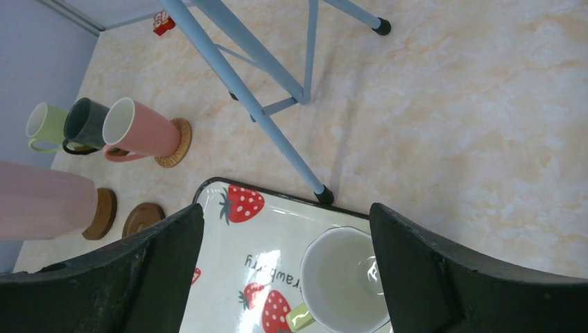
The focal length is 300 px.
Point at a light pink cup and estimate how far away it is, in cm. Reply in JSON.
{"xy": [139, 131], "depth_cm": 47.3}
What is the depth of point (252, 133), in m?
0.481
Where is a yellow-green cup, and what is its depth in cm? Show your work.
Location: (46, 123)
Opposite edges: (42, 152), (49, 104)
Size in pixels = √((49 - 42)² + (152 - 104)²) = 49 px
True size ≈ 10.9 cm
Distance = focal length × true size / size in pixels = 300 × 10.9 / 49 = 66.7 cm
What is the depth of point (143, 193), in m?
0.576
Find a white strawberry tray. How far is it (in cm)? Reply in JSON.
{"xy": [264, 225], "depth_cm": 42.1}
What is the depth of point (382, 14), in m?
0.422
